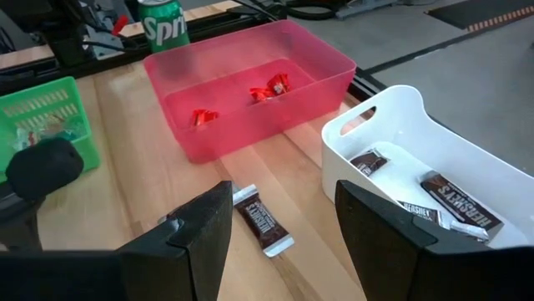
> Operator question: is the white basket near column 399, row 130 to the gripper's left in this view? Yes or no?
no
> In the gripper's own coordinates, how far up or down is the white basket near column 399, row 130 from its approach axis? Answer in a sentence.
In the tool frame, the vertical correction needed to align with the white basket near column 399, row 130 is 4.0 cm down.
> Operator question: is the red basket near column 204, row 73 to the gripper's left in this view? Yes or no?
yes
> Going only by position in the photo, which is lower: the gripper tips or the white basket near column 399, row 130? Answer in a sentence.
The gripper tips are lower in the photo.
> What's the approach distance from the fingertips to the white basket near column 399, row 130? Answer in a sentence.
Ignoring sideways offset, the white basket near column 399, row 130 is ahead of the fingertips along the gripper's pointing direction by 22.0 cm.
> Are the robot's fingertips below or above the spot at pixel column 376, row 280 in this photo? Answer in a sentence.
In the photo, the robot's fingertips are above the spot at pixel column 376, row 280.
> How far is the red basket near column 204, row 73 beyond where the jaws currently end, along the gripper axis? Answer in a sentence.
Along the tool axis, the red basket near column 204, row 73 sits beyond the tool tip by 37.0 cm.
